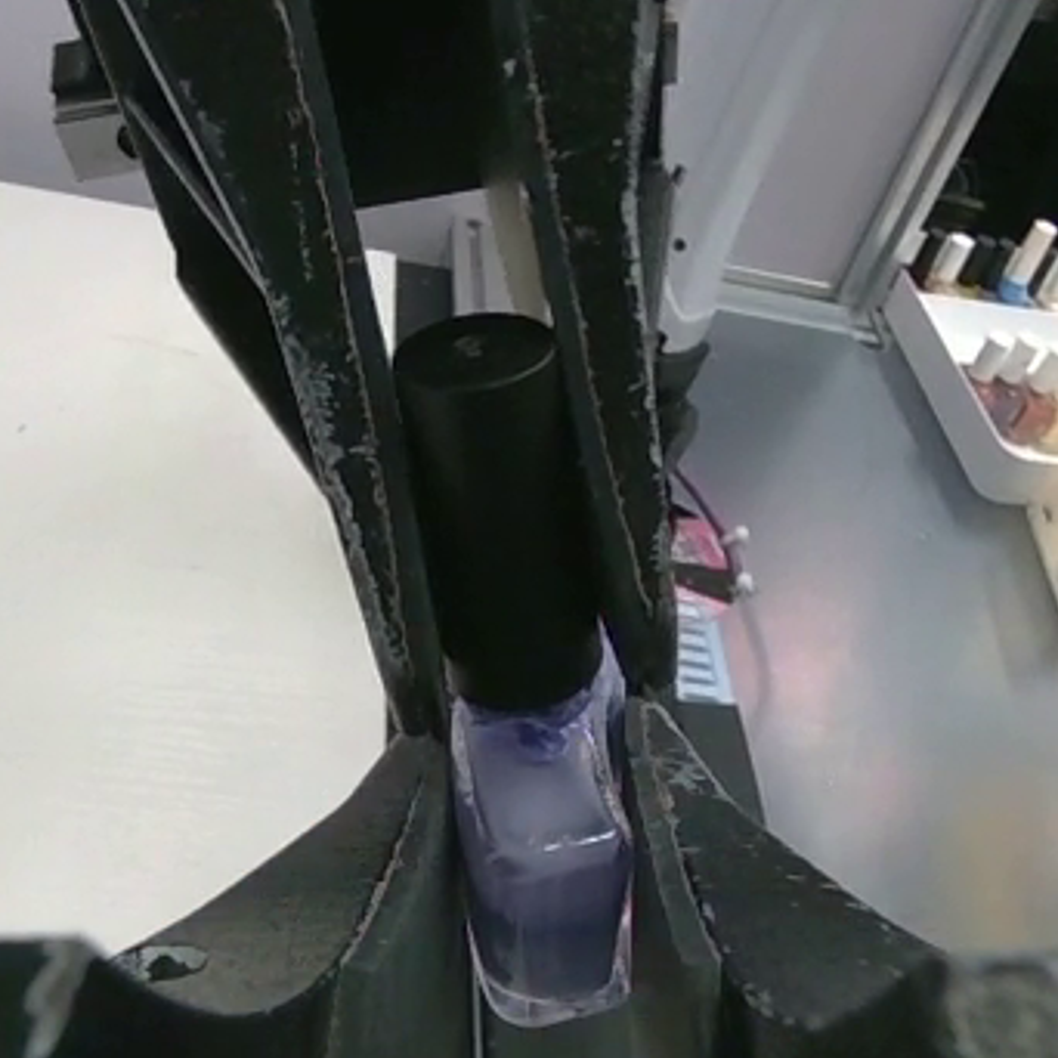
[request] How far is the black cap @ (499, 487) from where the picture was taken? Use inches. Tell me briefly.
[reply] From the lens, the black cap @ (499, 487) is about 4.3 in away.
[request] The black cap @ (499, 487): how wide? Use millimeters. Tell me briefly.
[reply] A gripper closing on the black cap @ (499, 487) needs an opening of about 15 mm.
